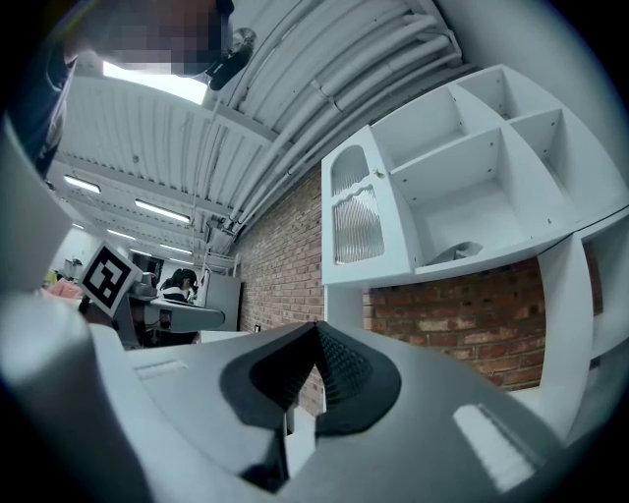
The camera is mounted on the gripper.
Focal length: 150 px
camera to the point at (248, 248) distance pls
I need it in m. Just the number.
2.42
Can you measure the point at (298, 381) to the point at (181, 210), in m? Just the number.
3.87
From this vantage point, how far off is the point at (181, 210), in m? Just the number.
2.47
